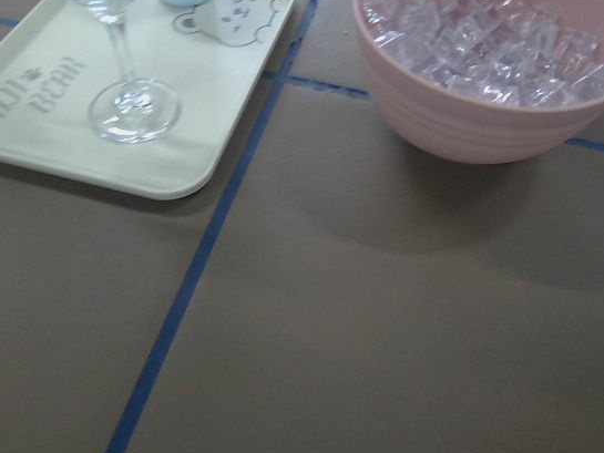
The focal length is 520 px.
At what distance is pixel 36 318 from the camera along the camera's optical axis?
1.021ft

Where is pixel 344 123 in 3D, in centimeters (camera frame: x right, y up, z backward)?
(3.4, 8.4, -42.2)

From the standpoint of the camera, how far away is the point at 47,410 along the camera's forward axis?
0.280 meters

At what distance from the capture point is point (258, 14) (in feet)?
1.645

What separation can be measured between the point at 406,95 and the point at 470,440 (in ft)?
0.686

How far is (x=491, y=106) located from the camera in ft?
0.998

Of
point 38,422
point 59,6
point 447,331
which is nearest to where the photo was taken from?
point 38,422

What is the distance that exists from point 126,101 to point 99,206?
0.338ft

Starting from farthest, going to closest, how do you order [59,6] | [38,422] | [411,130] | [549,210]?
1. [59,6]
2. [549,210]
3. [411,130]
4. [38,422]

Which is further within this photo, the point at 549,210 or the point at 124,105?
the point at 124,105

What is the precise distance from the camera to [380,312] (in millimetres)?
324

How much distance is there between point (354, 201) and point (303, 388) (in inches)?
5.63

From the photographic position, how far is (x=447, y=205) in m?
0.378

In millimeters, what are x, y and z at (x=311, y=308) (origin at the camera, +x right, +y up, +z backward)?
(6, -52, -324)

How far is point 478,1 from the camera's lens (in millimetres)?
431

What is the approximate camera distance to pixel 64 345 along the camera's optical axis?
0.992 ft

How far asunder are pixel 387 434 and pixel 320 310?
0.082 m

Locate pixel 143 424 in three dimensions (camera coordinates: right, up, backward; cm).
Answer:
(-8.6, -10.8, -27.9)

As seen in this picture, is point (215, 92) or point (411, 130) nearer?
point (411, 130)

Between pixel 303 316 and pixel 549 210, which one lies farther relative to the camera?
pixel 549 210

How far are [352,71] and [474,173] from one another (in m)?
0.145

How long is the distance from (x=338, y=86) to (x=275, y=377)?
0.857ft

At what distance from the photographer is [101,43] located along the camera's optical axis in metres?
0.463
